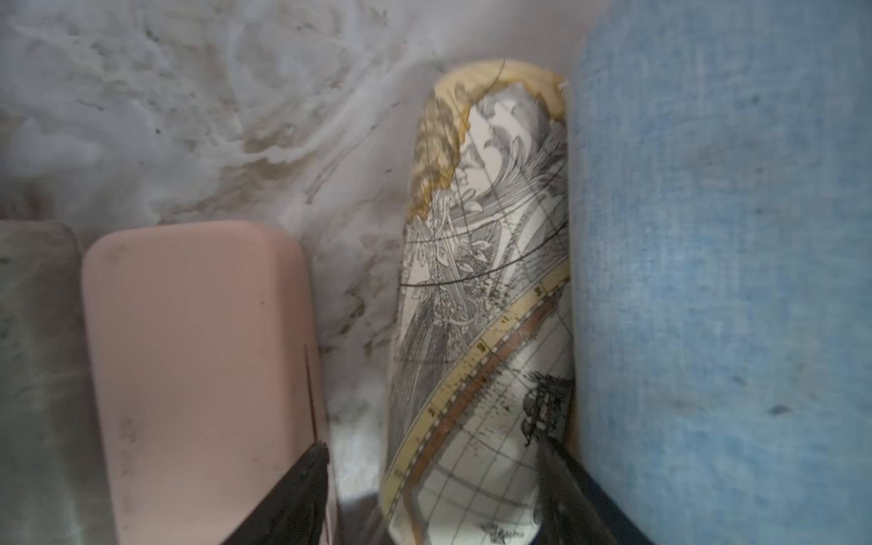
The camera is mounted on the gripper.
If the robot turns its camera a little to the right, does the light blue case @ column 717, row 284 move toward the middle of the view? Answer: Yes.
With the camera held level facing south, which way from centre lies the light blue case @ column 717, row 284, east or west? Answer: West.
